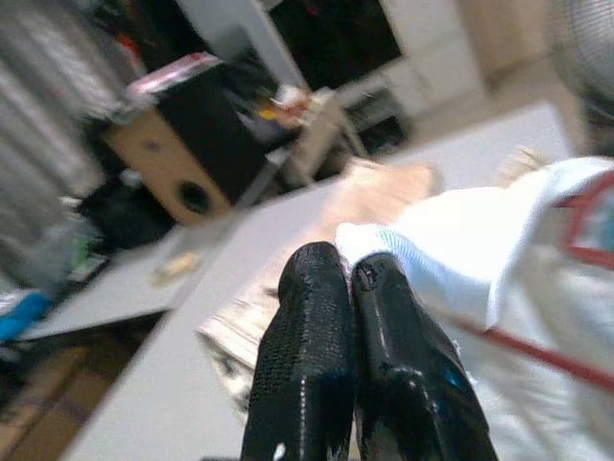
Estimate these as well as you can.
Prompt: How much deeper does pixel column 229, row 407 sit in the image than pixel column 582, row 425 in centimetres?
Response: 24.9 centimetres

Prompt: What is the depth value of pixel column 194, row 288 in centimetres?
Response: 80.0 centimetres

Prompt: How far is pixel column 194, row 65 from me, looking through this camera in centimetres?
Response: 102.5 centimetres

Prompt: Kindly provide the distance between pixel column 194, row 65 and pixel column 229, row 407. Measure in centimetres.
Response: 88.2 centimetres

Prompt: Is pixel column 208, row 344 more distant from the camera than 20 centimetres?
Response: yep

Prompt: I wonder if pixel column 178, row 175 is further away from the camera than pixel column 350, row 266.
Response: yep

